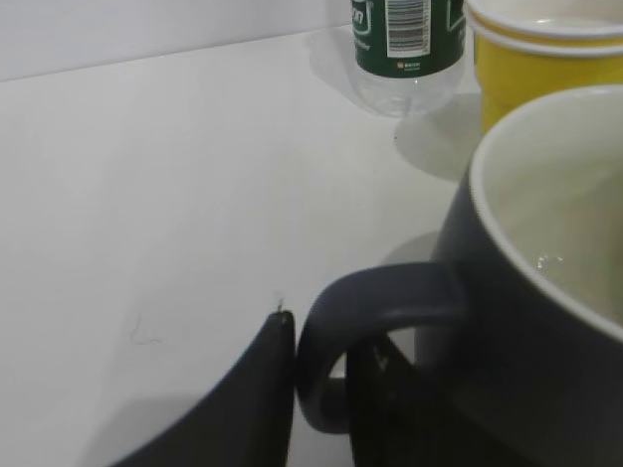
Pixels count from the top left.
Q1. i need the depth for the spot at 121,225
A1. Approx. 237 mm

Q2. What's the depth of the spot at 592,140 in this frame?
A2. Approx. 129 mm

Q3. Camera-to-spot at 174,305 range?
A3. Approx. 197 mm

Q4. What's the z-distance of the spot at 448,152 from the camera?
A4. Approx. 241 mm

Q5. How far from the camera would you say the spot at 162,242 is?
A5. Approx. 224 mm

